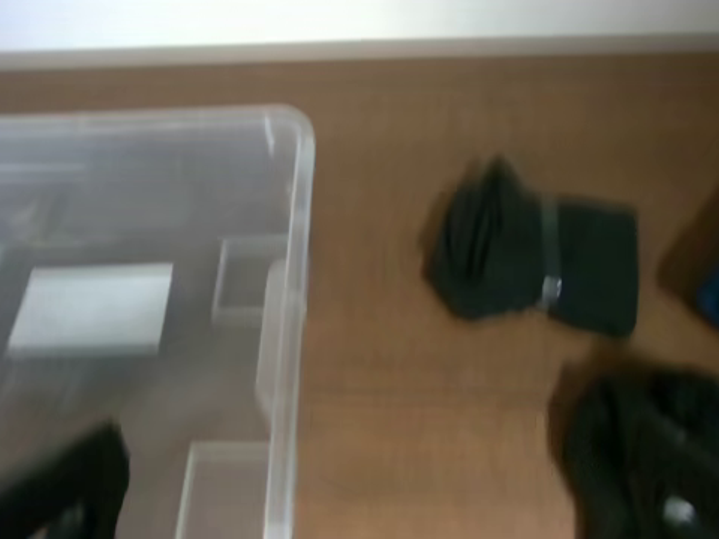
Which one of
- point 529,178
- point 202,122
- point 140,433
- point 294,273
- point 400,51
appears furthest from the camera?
point 400,51

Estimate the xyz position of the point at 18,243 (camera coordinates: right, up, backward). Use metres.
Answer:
(-0.302, 0.023, -0.425)

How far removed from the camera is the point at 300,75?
543mm

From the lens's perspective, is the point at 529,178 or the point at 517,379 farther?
the point at 529,178

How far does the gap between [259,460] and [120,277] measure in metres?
0.20

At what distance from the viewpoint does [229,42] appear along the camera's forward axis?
0.56 meters

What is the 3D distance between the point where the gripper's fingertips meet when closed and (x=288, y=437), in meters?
0.13

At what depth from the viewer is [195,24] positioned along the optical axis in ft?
1.78

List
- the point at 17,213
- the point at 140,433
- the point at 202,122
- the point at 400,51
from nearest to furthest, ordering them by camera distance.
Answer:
1. the point at 202,122
2. the point at 140,433
3. the point at 17,213
4. the point at 400,51

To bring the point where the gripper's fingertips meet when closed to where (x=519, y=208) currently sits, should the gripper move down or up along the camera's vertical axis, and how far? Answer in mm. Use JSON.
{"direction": "up", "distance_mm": 83}

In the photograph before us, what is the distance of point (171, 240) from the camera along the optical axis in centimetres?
42.2

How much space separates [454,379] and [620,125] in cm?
32.6

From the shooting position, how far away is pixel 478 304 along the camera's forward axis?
14.90 inches

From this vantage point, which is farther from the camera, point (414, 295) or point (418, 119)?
point (418, 119)

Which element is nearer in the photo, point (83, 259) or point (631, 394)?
point (631, 394)

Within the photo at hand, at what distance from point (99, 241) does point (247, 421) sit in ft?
0.69

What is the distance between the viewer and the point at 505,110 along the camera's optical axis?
0.51m

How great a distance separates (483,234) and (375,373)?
138mm

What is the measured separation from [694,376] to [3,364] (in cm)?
51.0

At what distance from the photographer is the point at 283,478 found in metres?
0.21

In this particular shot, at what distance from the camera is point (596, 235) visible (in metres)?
0.38

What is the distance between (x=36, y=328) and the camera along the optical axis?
0.39m

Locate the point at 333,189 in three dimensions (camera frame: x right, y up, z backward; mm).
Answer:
(-25, 76, -459)

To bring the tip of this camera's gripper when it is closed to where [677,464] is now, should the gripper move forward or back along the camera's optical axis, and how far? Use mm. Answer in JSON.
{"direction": "back", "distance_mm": 20}

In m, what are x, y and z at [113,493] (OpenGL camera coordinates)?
(-0.044, -0.040, -0.086)

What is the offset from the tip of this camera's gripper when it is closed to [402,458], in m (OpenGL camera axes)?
(0.030, -0.097, -0.242)

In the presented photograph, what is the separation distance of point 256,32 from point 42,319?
14.90 inches
